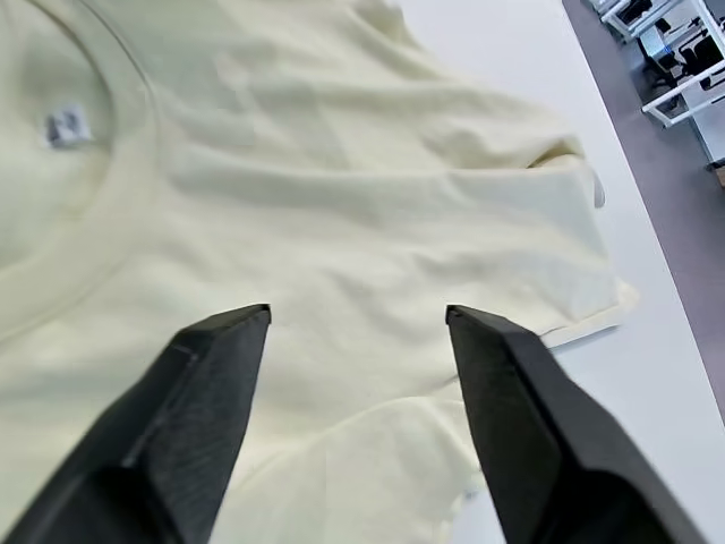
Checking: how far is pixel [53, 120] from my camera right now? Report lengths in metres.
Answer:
0.13 metres
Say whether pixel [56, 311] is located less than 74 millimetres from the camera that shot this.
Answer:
No
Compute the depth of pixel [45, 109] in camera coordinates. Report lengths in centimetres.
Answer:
13 centimetres
